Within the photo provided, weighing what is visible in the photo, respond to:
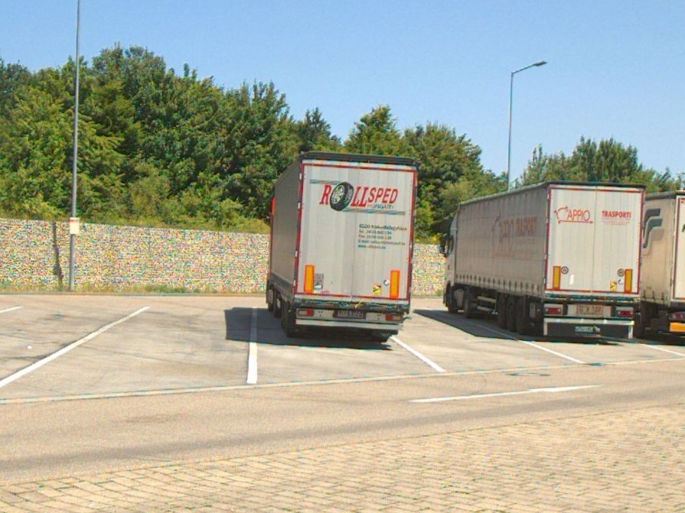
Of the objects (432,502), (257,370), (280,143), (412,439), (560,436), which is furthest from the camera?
(280,143)

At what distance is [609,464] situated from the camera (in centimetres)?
990

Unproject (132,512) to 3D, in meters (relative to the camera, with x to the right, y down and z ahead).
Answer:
(-1.26, 1.46, 7.32)

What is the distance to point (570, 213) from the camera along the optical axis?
32451mm

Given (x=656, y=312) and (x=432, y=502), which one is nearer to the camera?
(x=432, y=502)

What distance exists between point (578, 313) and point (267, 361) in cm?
1252

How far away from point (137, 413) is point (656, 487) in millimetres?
6905

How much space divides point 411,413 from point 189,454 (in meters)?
4.31

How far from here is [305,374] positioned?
2061 cm

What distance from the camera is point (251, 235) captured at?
56043mm

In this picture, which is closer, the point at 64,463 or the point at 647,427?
the point at 64,463

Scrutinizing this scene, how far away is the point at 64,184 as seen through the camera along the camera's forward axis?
5127 cm

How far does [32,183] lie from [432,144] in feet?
98.6

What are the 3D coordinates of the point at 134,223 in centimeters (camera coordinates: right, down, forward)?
(-897, -135, 5291)

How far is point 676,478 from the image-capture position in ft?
30.7

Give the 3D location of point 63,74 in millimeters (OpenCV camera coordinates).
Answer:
(-12755, -7910, 55998)

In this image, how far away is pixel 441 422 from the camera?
13.7 meters

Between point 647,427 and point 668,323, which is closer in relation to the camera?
point 647,427

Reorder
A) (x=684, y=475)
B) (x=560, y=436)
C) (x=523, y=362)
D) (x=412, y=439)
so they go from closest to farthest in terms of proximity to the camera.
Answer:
(x=684, y=475) → (x=412, y=439) → (x=560, y=436) → (x=523, y=362)

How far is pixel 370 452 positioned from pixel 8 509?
143 inches

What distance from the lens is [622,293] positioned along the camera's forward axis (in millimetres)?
32547

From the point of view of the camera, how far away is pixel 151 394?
16782 mm

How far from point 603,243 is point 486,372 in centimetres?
1112
